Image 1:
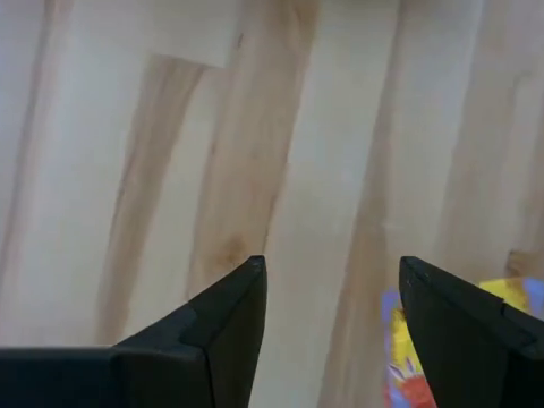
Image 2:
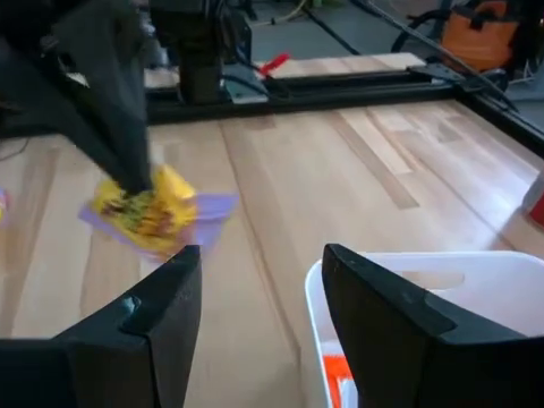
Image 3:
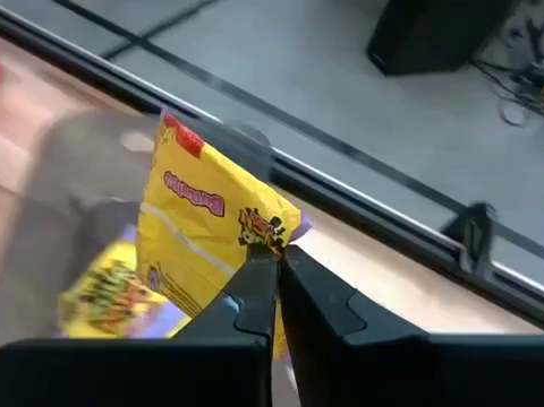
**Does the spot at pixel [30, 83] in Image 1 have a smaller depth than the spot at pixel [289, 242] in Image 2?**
yes

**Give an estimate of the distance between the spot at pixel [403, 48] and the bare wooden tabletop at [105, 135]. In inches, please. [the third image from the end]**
6.7 inches

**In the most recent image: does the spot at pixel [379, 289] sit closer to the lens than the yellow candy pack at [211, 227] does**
no

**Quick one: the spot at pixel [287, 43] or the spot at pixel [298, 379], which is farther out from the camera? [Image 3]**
the spot at pixel [287, 43]

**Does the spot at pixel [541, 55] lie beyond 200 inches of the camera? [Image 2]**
no

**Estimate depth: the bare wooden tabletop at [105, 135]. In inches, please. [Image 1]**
8.2 inches

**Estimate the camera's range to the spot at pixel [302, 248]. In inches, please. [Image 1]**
8.1 inches

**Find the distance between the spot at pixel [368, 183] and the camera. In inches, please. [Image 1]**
8.0 inches

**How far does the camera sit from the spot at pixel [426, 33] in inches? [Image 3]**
78.4 inches

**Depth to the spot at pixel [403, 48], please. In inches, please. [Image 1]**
7.8 inches

